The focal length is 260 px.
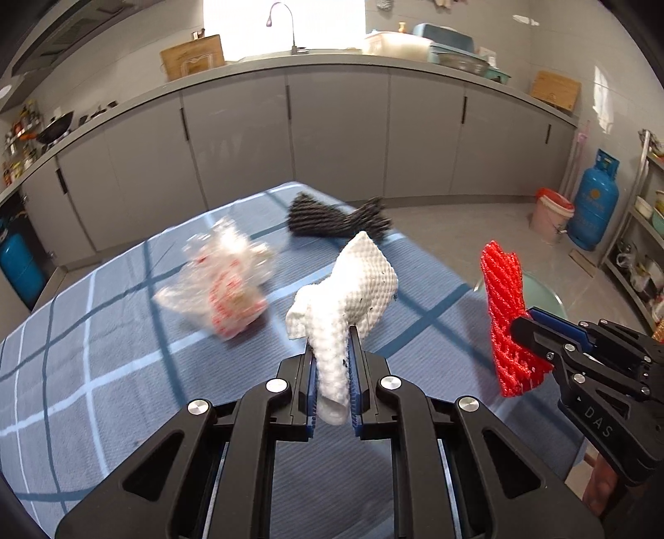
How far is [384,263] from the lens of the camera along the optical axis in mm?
149

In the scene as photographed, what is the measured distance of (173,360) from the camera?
182mm

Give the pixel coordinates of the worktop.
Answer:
(104, 365)

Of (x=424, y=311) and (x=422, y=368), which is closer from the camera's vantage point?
(x=422, y=368)

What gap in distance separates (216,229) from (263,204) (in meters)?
0.172

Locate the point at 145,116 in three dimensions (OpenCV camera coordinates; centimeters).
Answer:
(-75.0, -63.5, 69.6)

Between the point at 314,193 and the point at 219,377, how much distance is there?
313mm

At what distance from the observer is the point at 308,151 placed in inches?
38.98

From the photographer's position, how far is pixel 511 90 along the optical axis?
2.702ft

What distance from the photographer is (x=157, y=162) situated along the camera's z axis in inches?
33.52

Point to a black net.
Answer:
(332,218)

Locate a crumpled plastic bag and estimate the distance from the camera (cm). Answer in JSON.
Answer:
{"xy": [224, 278], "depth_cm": 18.3}

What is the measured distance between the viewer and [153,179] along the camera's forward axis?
89.5cm

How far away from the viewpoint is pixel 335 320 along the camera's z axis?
11.0cm

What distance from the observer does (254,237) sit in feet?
1.001

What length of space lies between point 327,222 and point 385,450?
0.232 m

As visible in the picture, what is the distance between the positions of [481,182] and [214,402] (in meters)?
1.565

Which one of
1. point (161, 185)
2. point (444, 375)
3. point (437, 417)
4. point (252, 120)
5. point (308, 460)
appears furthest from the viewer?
point (161, 185)

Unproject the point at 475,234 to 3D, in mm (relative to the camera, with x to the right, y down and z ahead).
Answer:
(731, -187, 1123)

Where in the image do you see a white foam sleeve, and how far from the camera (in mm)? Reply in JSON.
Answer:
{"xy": [349, 299], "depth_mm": 123}

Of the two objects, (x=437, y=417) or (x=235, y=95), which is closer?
(x=437, y=417)
